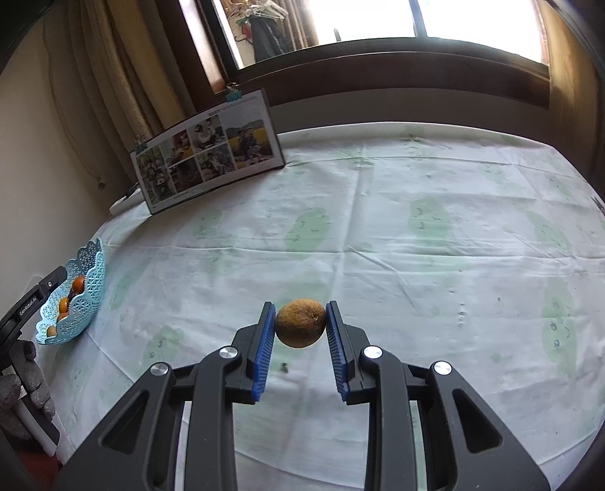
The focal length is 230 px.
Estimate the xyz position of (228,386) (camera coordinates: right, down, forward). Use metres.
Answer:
(-0.024, 0.046, 0.065)

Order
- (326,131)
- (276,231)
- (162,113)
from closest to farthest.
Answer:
1. (276,231)
2. (326,131)
3. (162,113)

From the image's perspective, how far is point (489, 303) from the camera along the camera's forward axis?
0.406 ft

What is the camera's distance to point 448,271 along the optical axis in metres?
0.155

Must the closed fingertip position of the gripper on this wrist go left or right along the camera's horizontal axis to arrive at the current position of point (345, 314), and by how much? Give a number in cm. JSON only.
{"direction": "right", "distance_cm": 3.0}

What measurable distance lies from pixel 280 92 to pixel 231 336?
72.2 cm

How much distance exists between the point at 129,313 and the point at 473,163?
49.6 centimetres

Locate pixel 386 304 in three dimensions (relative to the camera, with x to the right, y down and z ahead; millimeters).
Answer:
(61, 39, 154)

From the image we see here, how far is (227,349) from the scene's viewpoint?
79mm

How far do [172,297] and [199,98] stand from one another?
2.653ft

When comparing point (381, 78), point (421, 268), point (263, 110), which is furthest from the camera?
point (381, 78)

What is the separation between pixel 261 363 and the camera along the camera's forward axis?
7.9 cm

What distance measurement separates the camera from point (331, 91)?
573 millimetres

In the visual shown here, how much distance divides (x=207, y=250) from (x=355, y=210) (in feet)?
0.569

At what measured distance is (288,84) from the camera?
0.588 meters

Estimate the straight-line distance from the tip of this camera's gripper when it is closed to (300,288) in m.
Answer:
0.056

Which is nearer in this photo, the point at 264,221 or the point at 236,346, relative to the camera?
the point at 236,346

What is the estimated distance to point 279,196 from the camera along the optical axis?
0.977 feet

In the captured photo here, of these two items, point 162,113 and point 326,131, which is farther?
point 162,113

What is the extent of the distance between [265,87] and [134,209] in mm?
540

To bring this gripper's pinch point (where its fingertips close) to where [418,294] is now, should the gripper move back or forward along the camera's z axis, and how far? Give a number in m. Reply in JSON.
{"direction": "forward", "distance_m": 0.021}

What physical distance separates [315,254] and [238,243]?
3.60 inches

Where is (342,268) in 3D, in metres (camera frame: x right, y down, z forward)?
(0.034, 0.016, 0.188)

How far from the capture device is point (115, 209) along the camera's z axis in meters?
0.517

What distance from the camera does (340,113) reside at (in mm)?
600

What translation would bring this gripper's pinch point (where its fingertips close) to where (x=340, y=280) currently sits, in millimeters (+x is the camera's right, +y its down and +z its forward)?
(30, -12, 51)
